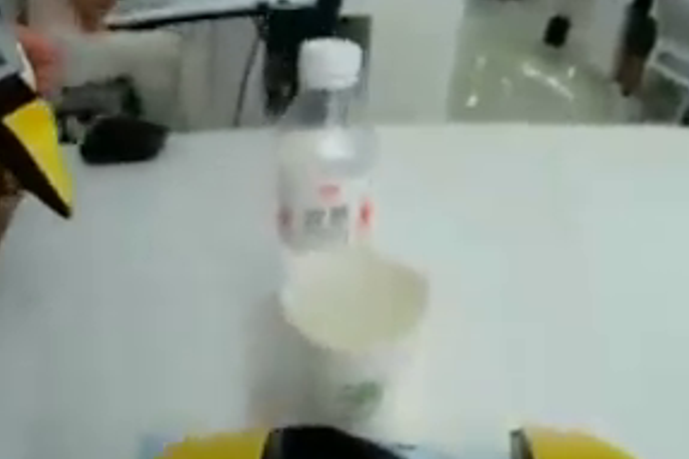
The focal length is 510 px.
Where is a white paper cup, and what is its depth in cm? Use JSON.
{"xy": [354, 306], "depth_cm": 24.0}
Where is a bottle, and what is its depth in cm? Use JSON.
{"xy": [327, 147], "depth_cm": 27.3}
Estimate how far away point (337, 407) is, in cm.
24.9
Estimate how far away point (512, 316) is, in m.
0.359
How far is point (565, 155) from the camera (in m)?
0.623
